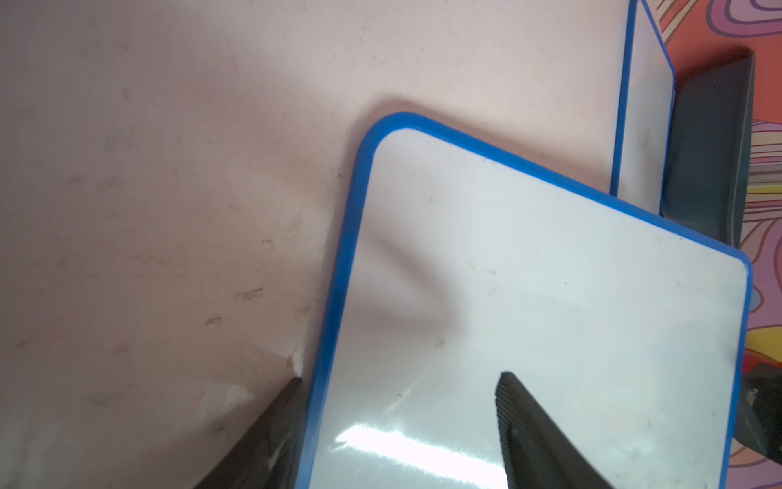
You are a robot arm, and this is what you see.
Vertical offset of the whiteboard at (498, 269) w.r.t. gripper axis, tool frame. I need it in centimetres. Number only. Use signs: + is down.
-1.7

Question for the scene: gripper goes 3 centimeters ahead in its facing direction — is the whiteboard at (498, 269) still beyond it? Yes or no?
yes

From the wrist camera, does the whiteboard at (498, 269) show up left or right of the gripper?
right

